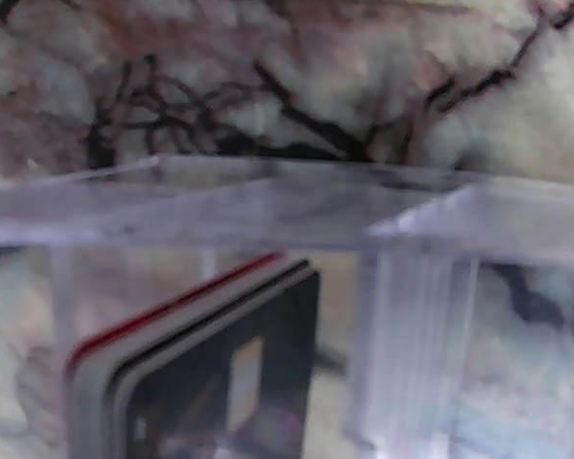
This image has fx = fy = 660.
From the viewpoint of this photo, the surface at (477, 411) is 12.2 cm away.
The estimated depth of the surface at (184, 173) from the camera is 12.1 cm.
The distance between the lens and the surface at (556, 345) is 11.7 cm.
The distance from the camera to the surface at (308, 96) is 11.6 cm.
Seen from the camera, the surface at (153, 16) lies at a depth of 11.8 cm.
